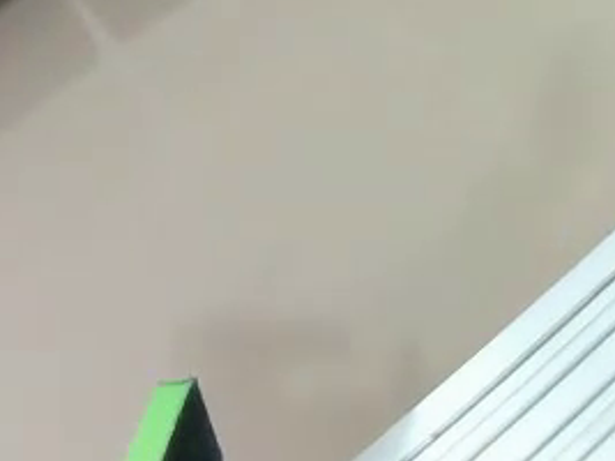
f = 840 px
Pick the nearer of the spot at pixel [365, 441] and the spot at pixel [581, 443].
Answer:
the spot at pixel [365, 441]
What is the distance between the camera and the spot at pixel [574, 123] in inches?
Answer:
19.7 inches
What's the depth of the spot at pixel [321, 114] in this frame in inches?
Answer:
19.6 inches
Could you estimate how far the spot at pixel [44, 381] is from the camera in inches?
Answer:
18.6 inches
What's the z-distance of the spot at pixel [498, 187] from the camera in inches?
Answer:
19.5 inches
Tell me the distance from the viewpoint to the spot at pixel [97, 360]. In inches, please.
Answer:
18.7 inches
